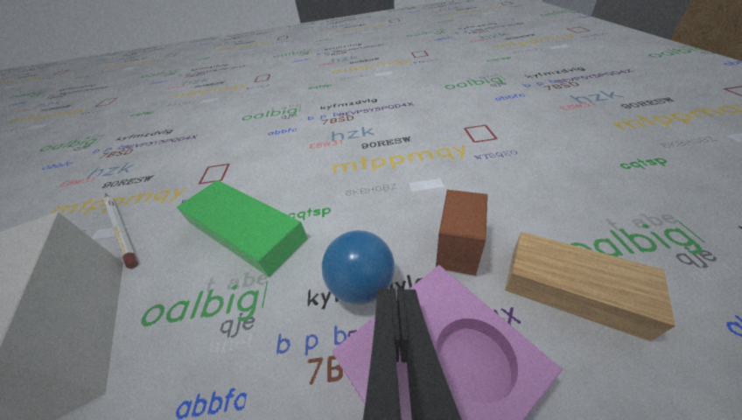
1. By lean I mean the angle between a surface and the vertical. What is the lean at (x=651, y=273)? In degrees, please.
90
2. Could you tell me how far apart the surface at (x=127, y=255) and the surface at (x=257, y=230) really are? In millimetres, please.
107
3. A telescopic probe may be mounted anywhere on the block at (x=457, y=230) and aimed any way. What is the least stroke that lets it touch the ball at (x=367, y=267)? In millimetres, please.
27
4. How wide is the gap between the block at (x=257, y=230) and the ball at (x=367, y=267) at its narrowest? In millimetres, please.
38
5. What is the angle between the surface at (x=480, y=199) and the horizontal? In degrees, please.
0
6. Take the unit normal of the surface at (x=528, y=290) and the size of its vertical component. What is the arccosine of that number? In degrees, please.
90
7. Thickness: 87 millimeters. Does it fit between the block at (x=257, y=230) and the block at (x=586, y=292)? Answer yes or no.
yes
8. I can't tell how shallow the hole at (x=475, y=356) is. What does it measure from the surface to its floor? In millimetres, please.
12
